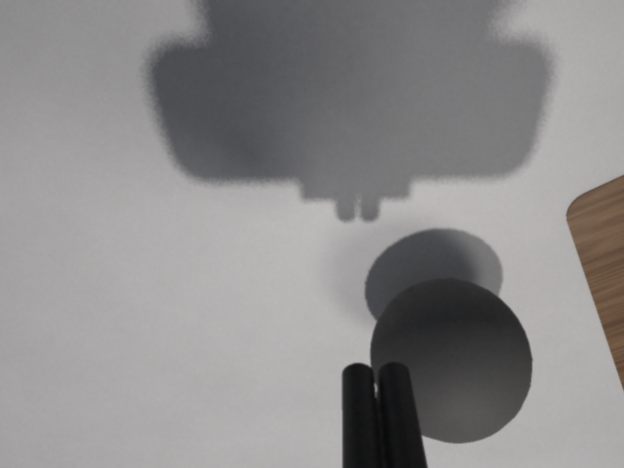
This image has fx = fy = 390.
the ball near (456, 357) distance to camera = 11.4 cm
the spot at (9, 90) or the spot at (537, 0) farther away = the spot at (9, 90)
the spot at (371, 105) compared to the spot at (33, 314), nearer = the spot at (371, 105)
farthest of the spot at (19, 57) and the spot at (559, 385) = the spot at (559, 385)
measured distance the ball near (456, 357) to the spot at (9, 90) = 15.8 cm
viewer distance to the spot at (139, 16) = 11.6 cm
